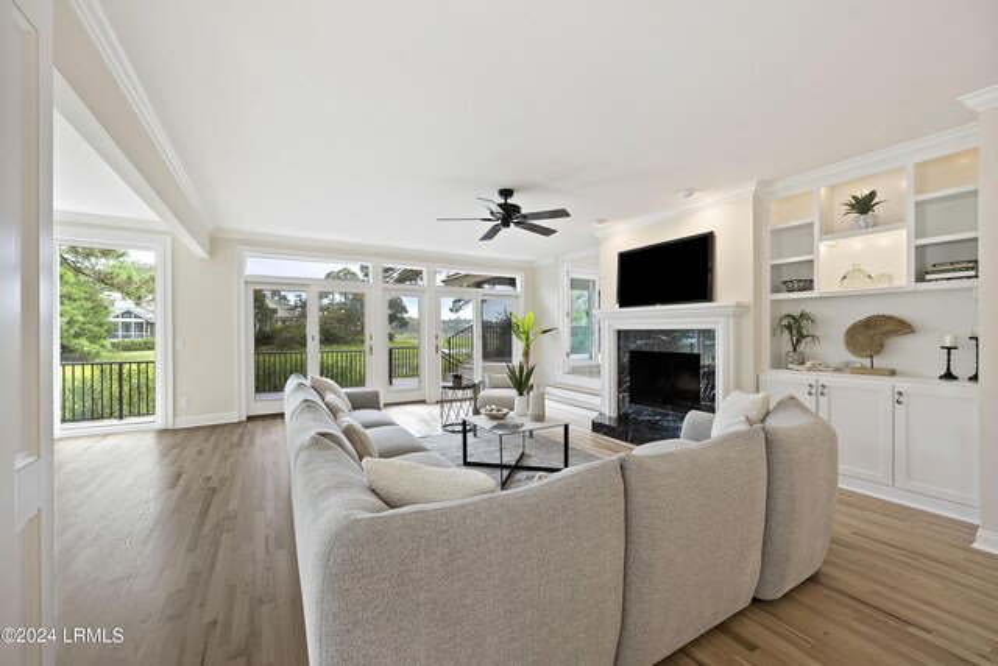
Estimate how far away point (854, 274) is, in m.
3.56
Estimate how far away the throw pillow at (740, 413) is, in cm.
254.7
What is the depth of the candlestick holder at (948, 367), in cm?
297.5
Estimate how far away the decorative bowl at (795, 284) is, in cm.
387.3
